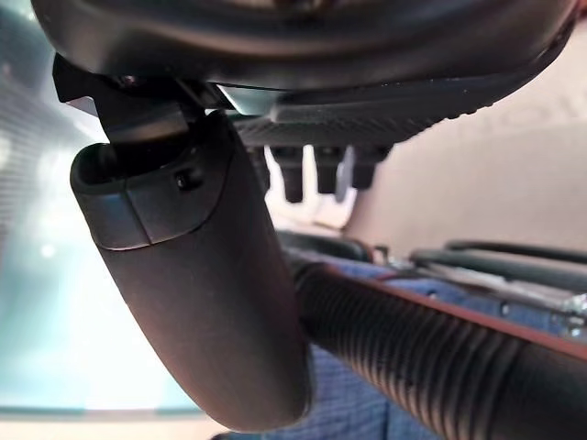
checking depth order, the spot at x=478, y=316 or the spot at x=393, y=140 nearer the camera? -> The spot at x=478, y=316
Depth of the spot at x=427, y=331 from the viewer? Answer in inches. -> 2.4 inches
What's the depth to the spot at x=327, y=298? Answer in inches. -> 3.0 inches
